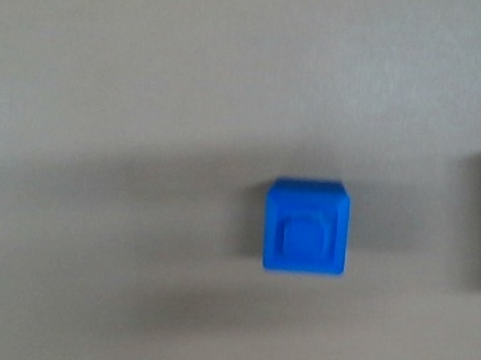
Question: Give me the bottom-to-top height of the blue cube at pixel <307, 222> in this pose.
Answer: 0.074 metres

